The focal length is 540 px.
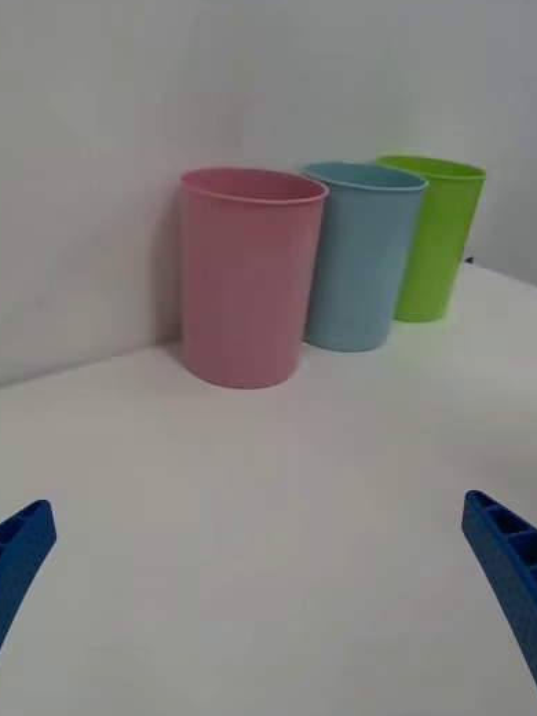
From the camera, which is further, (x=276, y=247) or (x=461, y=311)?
(x=461, y=311)

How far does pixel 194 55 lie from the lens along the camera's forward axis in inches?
22.98

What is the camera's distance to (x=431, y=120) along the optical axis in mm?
863

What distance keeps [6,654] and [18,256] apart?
1.243 ft

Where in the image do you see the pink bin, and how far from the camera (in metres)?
(245,281), 0.574 metres

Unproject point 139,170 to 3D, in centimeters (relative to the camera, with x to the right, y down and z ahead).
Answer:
(-14.3, -20.9, 60.1)

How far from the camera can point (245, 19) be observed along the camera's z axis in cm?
60.2

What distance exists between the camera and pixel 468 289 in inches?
39.08

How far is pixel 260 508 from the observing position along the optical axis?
47.4cm

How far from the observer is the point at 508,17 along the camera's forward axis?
87.3 centimetres

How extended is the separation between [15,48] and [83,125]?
86mm

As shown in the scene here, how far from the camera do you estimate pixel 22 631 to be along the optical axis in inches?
14.11

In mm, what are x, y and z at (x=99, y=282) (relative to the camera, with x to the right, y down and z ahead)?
(-196, -87, 628)

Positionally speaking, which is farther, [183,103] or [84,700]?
[183,103]

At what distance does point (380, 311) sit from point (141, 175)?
0.35 m

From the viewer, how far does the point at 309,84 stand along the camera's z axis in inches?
27.22

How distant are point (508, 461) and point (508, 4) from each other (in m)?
0.75

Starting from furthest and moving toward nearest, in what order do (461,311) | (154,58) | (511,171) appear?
(511,171), (461,311), (154,58)
